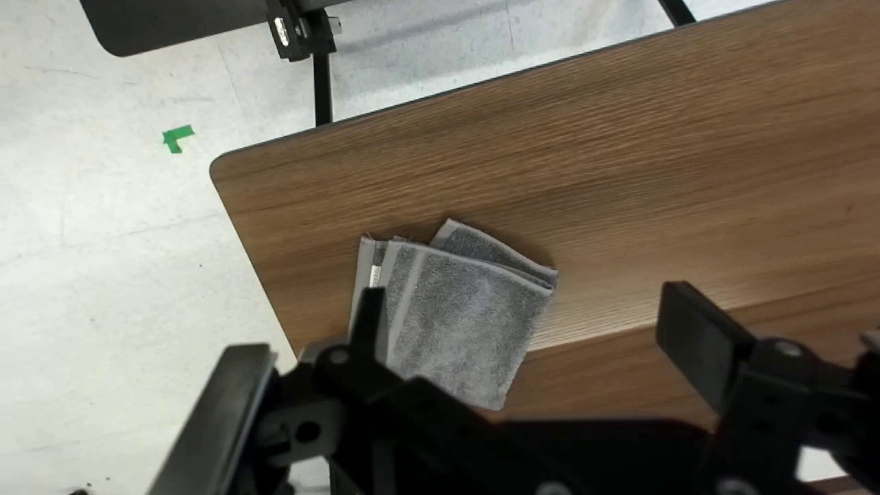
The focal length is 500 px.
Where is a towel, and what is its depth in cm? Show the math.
Position in the image: (467, 315)
Opposite edges: (358, 265), (529, 344)
Size in pixels = sqrt((529 - 358)**2 + (344 - 265)**2) = 188 px
Real size ~ 19.3 cm
Depth = focal length * real size / size in pixels = 500 * 19.3 / 188 = 51.3 cm
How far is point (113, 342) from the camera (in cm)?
137.2
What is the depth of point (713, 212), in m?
0.475
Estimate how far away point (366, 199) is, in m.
0.475
